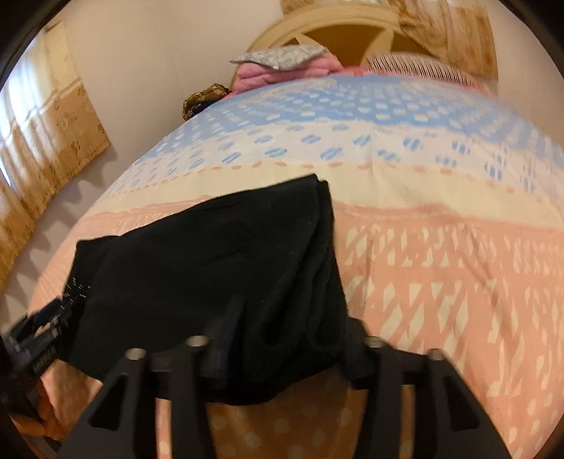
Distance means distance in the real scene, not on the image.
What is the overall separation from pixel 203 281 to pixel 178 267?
0.03 metres

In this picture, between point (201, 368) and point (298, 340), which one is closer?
point (201, 368)

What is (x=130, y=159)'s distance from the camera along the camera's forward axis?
45.65 inches

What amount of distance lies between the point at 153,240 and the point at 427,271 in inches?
8.45

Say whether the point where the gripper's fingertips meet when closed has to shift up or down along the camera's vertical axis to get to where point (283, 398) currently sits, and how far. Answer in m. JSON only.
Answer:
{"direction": "down", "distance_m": 0.045}

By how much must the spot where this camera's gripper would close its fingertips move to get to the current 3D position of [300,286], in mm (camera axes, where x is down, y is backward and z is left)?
(-13, 7, -9)

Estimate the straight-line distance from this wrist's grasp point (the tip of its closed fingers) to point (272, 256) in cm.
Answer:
3.2

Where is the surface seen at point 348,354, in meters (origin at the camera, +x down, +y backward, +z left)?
(0.043, -0.074, -0.025)

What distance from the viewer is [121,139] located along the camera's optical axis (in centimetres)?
104.3

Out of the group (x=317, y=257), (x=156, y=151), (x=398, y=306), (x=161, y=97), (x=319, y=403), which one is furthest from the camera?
(x=161, y=97)

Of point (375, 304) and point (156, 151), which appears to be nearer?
point (375, 304)

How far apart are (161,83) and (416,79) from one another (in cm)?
173.1

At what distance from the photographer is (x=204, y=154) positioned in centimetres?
34.0

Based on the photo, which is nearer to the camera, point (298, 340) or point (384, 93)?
point (298, 340)

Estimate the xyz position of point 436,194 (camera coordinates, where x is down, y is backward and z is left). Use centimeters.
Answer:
(-4.5, -15.7, -13.8)

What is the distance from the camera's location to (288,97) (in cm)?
54.5

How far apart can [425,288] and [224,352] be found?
0.378 feet

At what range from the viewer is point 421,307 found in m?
0.10

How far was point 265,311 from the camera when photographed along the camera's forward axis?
0.355ft

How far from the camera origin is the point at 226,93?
118.5cm

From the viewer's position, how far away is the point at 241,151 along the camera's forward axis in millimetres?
299

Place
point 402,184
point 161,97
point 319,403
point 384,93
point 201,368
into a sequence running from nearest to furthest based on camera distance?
point 201,368 < point 319,403 < point 402,184 < point 384,93 < point 161,97

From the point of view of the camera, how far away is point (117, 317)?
0.417 ft

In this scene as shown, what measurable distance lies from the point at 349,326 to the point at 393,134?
280mm

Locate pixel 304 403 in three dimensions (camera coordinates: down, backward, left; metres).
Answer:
(0.082, -0.090, -0.011)

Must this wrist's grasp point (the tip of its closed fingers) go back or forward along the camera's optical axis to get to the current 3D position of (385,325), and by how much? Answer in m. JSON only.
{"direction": "back", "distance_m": 0.024}

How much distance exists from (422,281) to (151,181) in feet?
1.45
